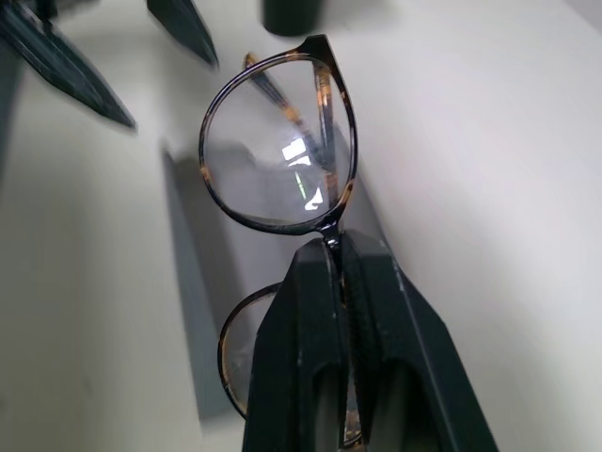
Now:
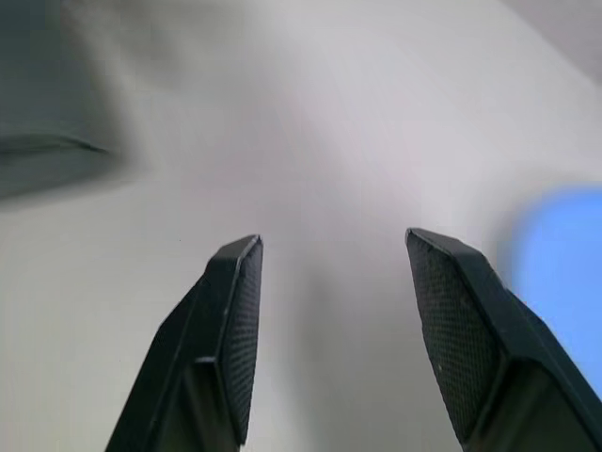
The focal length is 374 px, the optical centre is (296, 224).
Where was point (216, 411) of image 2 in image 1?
on the gripper
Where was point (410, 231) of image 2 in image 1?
on the gripper
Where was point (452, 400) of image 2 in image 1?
on the gripper
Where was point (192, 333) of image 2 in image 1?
on the gripper
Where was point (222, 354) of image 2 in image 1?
on the gripper
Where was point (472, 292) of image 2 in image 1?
on the gripper
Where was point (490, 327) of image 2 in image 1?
on the gripper
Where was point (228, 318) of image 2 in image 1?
on the gripper
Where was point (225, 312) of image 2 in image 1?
on the gripper
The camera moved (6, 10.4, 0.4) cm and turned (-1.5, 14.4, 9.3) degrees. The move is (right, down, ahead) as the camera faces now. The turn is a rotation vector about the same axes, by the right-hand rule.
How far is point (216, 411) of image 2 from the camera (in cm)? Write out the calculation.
In image 1: it moves with the camera, so can't triangulate
Depth ≈ 6.3 cm
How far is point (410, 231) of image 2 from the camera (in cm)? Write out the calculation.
In image 1: it moves with the camera, so can't triangulate
Depth ≈ 9.9 cm
